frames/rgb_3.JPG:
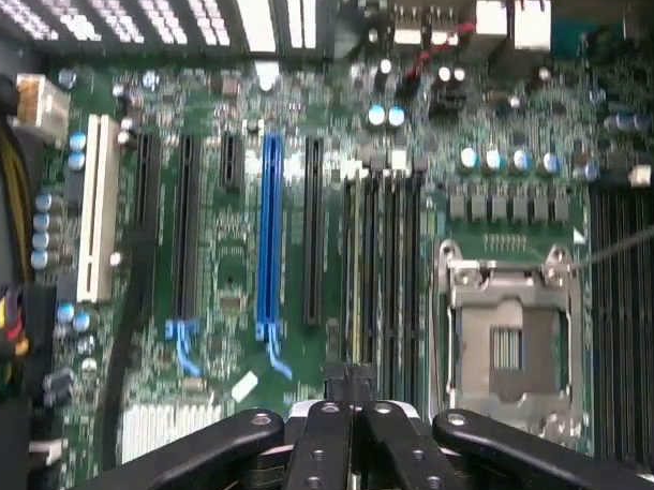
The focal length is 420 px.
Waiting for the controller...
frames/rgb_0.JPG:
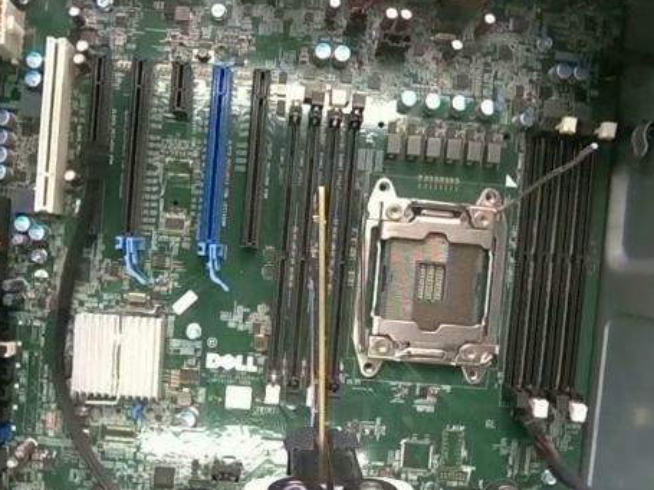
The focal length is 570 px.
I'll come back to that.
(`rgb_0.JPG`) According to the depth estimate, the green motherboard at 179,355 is 29 cm from the camera.
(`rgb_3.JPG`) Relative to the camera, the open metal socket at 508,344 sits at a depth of 20 cm.
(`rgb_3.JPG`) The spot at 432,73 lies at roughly 22 cm from the camera.
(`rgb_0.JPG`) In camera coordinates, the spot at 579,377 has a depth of 31 cm.
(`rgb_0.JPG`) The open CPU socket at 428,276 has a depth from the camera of 30 cm.
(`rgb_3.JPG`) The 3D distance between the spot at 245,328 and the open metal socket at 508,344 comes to 13 cm.
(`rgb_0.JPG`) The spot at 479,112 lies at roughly 30 cm from the camera.
